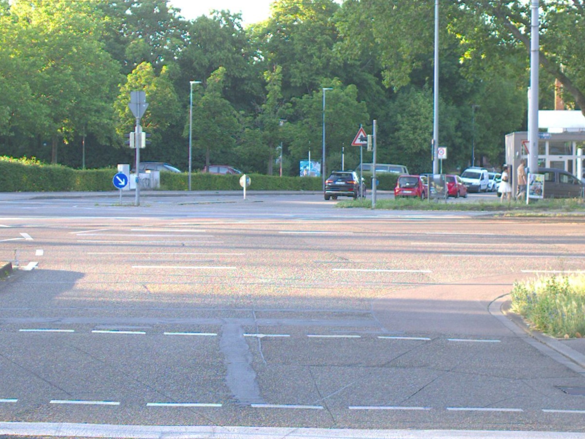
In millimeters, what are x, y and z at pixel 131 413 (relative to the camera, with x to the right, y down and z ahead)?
(-1065, 1272, 11060)

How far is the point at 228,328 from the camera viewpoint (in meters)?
16.5

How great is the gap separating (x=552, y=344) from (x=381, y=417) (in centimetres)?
541

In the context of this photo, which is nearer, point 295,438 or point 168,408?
point 295,438

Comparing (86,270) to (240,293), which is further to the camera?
(86,270)

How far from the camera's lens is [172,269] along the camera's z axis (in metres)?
24.5

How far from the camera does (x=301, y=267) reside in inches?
1002

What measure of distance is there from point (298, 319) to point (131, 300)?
98.1 inches

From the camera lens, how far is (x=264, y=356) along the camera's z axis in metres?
14.4

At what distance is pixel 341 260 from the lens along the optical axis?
1071 inches

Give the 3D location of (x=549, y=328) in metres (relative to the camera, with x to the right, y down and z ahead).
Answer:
(2.63, 1.11, 17.16)

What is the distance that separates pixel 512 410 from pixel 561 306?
569 cm

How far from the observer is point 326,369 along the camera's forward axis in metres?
13.8

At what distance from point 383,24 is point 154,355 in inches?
2278

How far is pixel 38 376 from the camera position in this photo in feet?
41.7

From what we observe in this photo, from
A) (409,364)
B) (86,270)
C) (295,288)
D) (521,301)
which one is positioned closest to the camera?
(409,364)

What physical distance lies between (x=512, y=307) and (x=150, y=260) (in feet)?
26.1

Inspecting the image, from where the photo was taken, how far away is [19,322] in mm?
16563

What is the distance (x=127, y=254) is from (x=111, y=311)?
9421mm

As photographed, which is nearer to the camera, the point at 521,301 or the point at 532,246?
the point at 521,301

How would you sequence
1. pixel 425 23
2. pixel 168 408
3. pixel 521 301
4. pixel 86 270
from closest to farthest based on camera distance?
1. pixel 168 408
2. pixel 521 301
3. pixel 86 270
4. pixel 425 23

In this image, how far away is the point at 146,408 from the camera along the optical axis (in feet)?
37.6

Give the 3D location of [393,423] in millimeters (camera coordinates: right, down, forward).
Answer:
(661, 1330, 11002)
